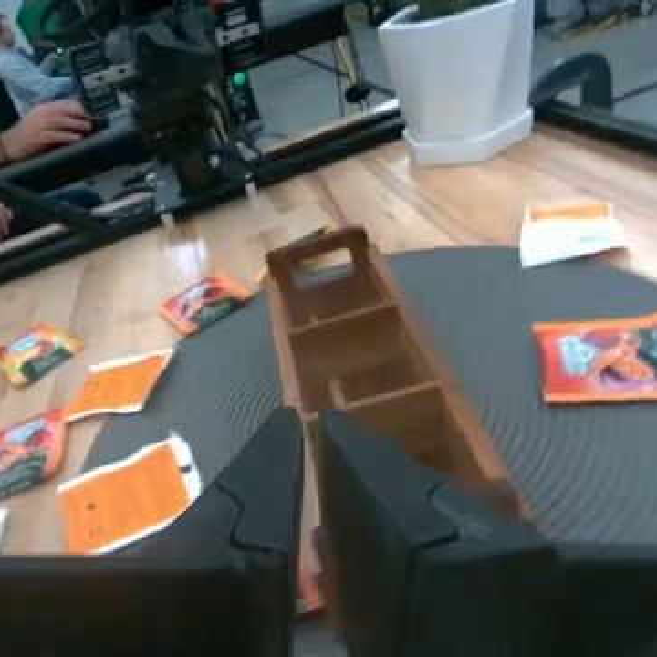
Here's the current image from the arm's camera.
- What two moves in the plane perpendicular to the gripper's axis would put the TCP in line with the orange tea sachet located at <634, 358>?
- right 18.4 centimetres, down 6.3 centimetres
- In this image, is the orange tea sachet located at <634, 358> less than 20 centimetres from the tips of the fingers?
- no
